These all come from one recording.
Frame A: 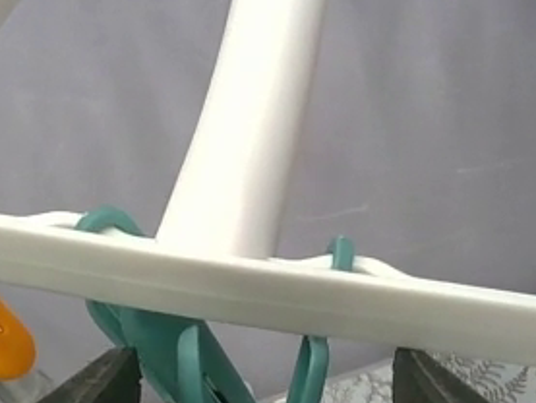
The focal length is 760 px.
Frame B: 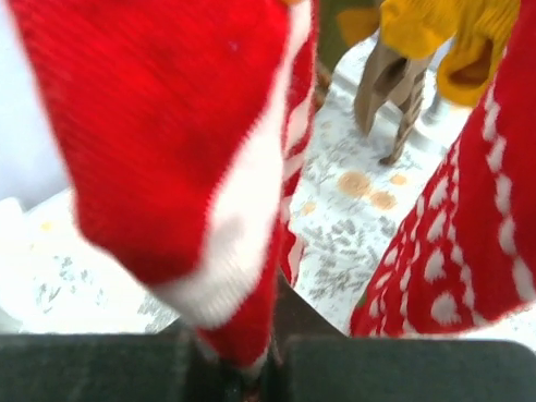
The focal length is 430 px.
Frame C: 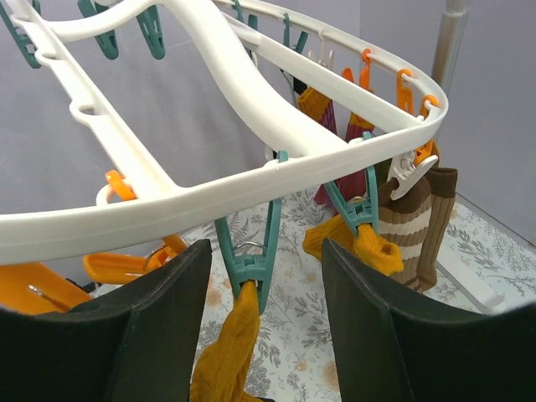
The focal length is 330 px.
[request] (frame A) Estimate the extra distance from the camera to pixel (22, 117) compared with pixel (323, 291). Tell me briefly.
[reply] 45.3 centimetres.
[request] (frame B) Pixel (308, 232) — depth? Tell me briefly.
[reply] Pixel (308, 232) sits about 49.0 centimetres away.
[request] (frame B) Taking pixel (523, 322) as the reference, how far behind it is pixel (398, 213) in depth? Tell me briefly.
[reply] by 8.2 centimetres
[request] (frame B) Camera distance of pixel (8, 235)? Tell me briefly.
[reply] Around 48.6 centimetres.
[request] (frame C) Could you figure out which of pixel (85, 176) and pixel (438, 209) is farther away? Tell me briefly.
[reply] Pixel (85, 176), it's more distant.
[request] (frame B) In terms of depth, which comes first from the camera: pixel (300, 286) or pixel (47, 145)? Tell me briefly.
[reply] pixel (300, 286)
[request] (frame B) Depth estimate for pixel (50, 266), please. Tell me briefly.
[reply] About 48.2 centimetres from the camera.
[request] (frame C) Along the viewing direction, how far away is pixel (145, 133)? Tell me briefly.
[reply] Estimated at 54.8 centimetres.
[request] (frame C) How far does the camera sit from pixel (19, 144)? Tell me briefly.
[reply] Maybe 46.5 centimetres.
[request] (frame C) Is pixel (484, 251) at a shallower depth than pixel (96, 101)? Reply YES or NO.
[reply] NO
